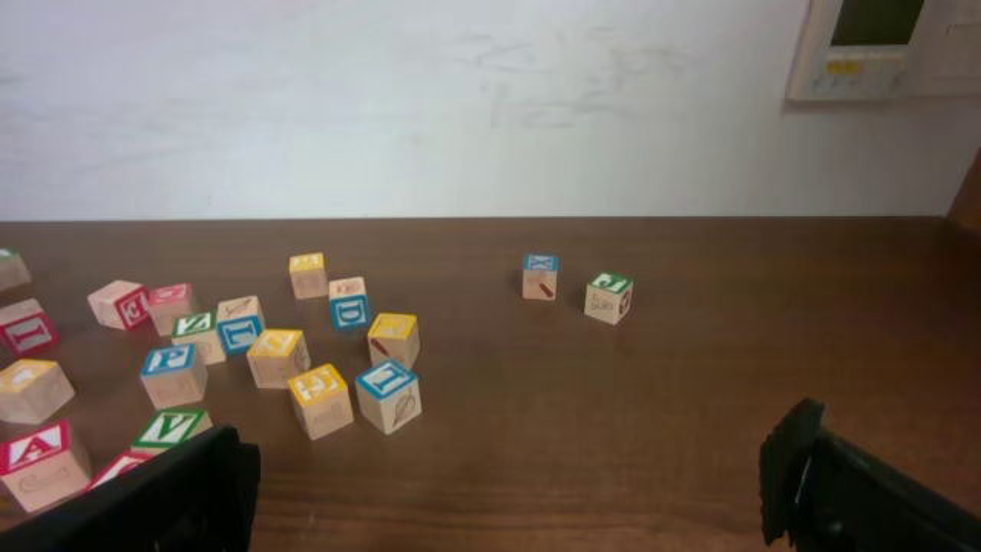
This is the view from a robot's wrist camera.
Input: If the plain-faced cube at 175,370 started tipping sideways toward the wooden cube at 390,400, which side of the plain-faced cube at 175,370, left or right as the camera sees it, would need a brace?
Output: Right.
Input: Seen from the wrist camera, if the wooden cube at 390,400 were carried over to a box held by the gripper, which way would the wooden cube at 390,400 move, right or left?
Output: Right.
